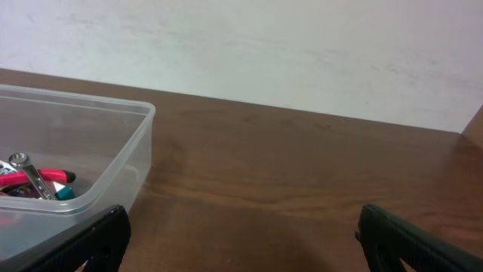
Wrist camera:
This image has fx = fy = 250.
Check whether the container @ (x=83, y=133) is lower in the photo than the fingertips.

No.

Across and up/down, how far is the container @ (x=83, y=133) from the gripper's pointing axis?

You'd move 22.6 cm to the left and 7.2 cm down.

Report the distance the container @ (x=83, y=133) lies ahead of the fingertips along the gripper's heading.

24.5 cm or so.

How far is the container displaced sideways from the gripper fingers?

22.6 cm to the left, roughly.

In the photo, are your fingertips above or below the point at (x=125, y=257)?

The fingertips appear above the point at (x=125, y=257) in the photo.

